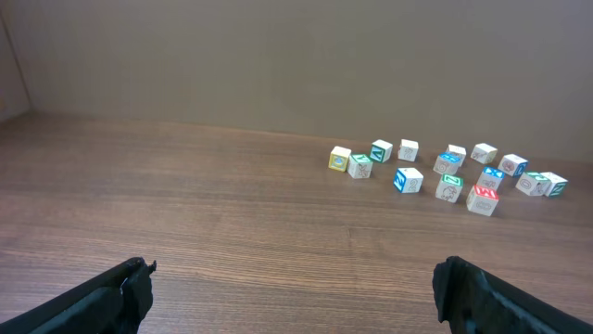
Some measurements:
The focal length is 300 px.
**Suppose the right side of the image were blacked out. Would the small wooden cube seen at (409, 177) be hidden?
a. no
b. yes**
b

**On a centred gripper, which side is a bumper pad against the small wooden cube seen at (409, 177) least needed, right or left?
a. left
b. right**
a

